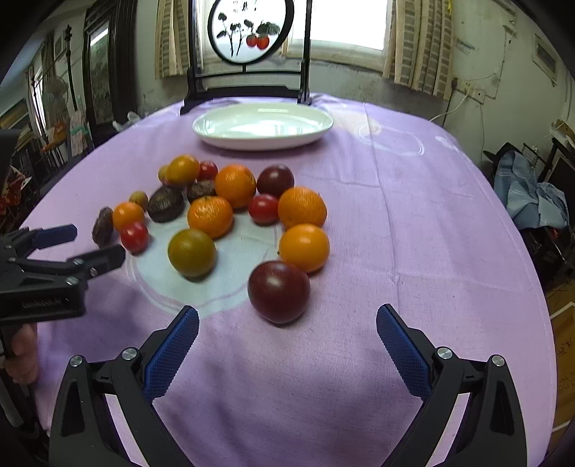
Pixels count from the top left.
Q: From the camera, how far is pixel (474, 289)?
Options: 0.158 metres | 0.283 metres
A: 0.158 metres
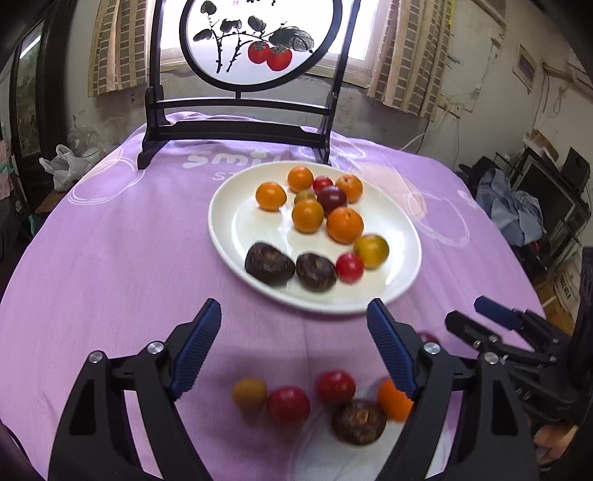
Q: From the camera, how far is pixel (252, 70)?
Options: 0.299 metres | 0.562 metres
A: 0.299 metres
